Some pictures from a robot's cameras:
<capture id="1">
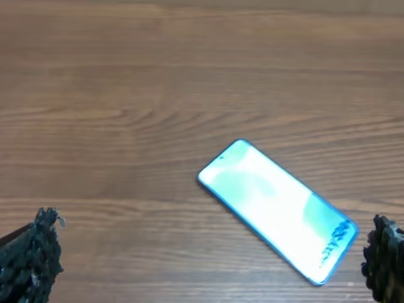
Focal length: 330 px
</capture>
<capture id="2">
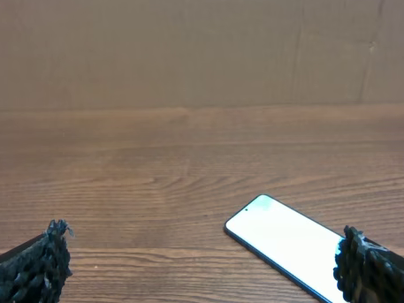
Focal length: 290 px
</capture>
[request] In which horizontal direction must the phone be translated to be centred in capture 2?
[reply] Left
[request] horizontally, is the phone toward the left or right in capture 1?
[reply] Right
